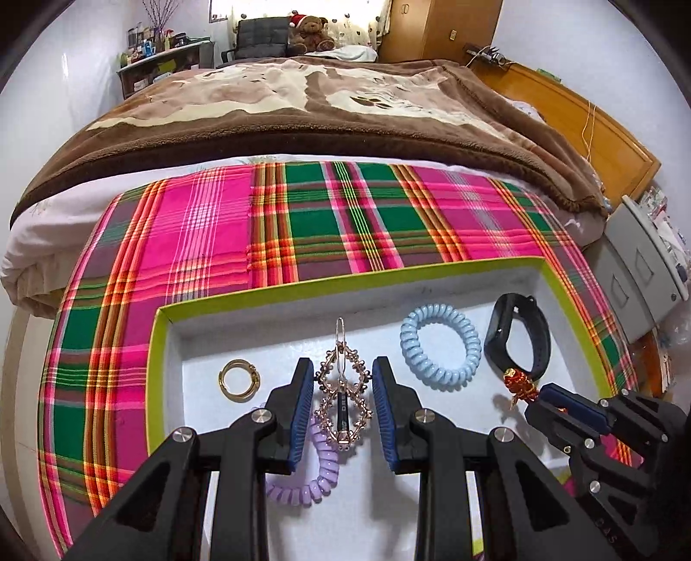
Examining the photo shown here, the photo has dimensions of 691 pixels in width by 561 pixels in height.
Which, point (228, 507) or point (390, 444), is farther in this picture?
point (390, 444)

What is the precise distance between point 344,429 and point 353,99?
82.3 centimetres

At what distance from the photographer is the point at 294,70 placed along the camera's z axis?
0.80 m

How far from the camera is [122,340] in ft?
0.43

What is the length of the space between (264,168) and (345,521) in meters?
0.29

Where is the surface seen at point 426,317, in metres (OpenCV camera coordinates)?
(0.053, 0.013, 0.158)

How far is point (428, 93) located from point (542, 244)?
42.71 inches

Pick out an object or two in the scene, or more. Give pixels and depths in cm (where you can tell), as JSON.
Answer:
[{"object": "brown blanket", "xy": [302, 108]}, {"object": "gold ring", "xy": [239, 380]}, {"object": "black wristband", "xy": [521, 332], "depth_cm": 16.9}, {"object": "light blue coil band", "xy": [441, 348]}, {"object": "purple coil band", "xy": [309, 475]}, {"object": "rose-gold hair clip", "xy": [343, 401], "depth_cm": 12.1}]

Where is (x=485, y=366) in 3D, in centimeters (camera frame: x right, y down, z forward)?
(9.3, 4.5, 15.0)

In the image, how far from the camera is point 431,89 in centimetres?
95.3

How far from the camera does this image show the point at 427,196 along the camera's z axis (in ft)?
0.81

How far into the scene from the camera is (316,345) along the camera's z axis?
0.15 meters

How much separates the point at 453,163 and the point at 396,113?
0.34m

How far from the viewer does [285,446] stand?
7.0 cm

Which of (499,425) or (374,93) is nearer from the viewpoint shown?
(499,425)

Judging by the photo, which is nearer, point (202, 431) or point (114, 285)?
point (202, 431)

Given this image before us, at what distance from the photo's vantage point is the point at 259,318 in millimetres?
138

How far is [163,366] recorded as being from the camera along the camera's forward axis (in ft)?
0.36
